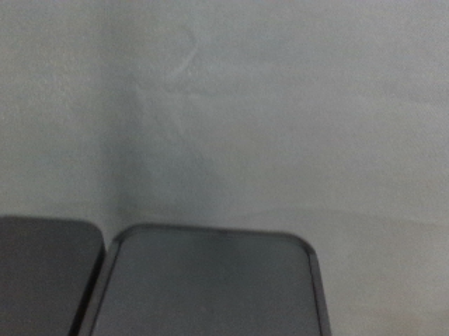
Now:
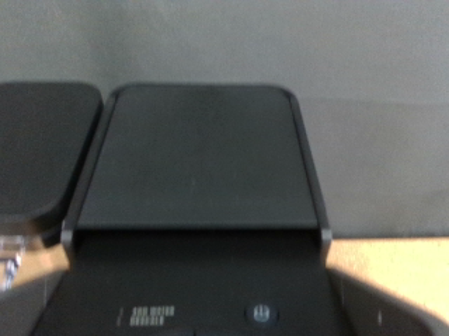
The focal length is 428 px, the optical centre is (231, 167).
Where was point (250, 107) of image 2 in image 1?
[265, 263]
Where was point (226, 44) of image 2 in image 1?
[240, 156]
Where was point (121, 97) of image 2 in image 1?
[125, 242]
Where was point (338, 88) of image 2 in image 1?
[353, 202]
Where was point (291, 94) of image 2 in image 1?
[310, 249]
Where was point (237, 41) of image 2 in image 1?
[252, 153]
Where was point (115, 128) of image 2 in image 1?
[115, 287]
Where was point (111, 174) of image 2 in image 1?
out of view
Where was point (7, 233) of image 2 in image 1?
out of view
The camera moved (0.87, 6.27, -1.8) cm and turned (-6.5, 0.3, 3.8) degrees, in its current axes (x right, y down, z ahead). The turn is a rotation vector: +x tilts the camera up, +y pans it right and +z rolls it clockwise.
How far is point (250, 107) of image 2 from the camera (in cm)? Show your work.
Match in image 1: (265, 263)
Lens distortion: small
Corrected for the turn = (265, 263) rotated by (6.5, -0.3, -3.8) degrees = (267, 211)
Shift in y = 211 − 107 = 104 px
Pixels from centre = 211 − 167 = 44 px
Depth = (focal length × move down − pixels from centre × move ahead) ÷ shift = (428 × 6.27 − 44 × (-1.8)) ÷ 104 = (2683.56 − (-79.2)) ÷ 104 = 2762.76 ÷ 104 = 26.6 cm
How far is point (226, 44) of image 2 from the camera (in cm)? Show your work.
Match in image 1: (240, 156)
Lens distortion: small
Corrected for the turn = (240, 156) rotated by (6.5, -0.3, -3.8) degrees = (235, 107)
Shift in y = 107 − 44 = 63 px
Pixels from centre = 107 − 167 = -60 px
Depth = (focal length × move down − pixels from centre × move ahead) ÷ shift = (428 × 6.27 − (-60) × (-1.8)) ÷ 63 = (2683.56 − 108) ÷ 63 = 2575.56 ÷ 63 = 40.9 cm
